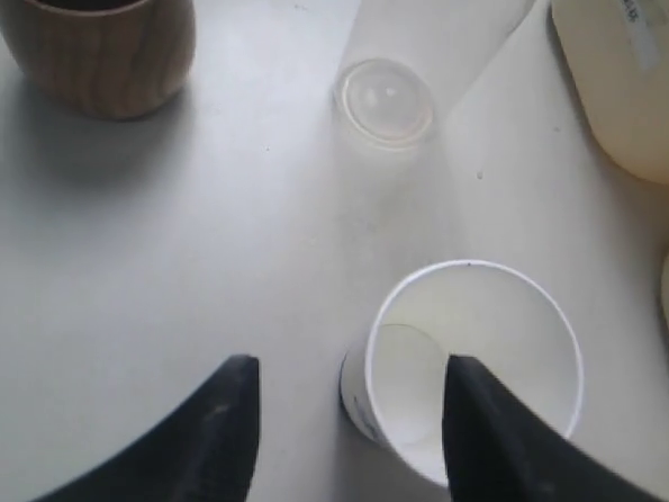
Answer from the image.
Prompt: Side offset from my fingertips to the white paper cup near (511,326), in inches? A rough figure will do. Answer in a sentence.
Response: For the fingers to line up with the white paper cup near (511,326), the hand should shift 2 inches right.

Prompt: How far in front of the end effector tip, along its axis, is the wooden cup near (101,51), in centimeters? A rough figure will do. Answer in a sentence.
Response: The approach-axis offset between the TCP and the wooden cup near (101,51) is 12 centimeters.

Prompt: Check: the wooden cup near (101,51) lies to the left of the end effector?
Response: Yes.

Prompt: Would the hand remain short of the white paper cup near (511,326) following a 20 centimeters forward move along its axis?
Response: No.

